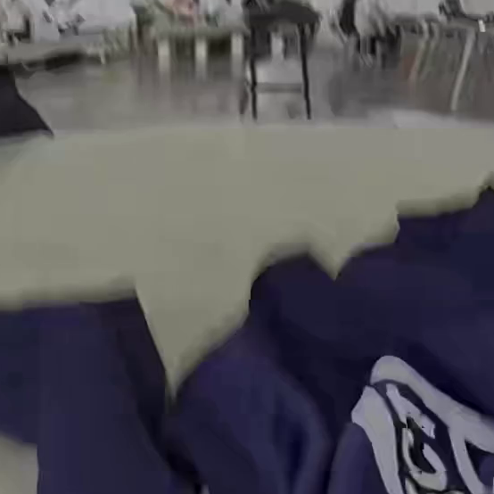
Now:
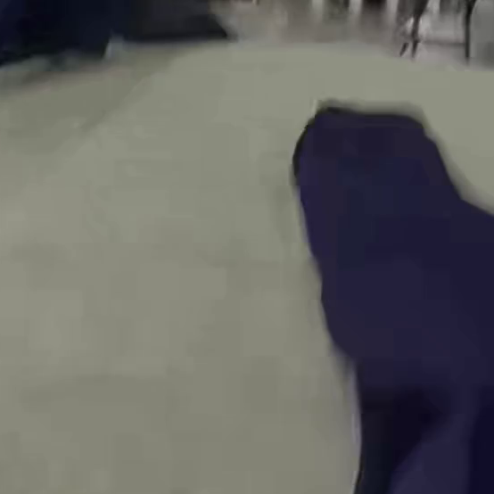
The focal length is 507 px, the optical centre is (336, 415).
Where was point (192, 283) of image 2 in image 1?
out of view
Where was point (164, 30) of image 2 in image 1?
out of view
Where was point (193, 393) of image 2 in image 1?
out of view
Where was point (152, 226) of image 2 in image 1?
out of view
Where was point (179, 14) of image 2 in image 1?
out of view
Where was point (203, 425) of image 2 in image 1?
out of view
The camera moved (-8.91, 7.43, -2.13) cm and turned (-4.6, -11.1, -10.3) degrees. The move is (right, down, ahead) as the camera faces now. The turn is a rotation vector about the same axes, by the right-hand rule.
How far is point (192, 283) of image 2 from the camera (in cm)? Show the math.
In image 1: out of view, so can't triangulate
Estimated depth: about 25.9 cm
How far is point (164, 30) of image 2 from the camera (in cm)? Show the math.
In image 1: out of view, so can't triangulate
Estimated depth: about 85.9 cm
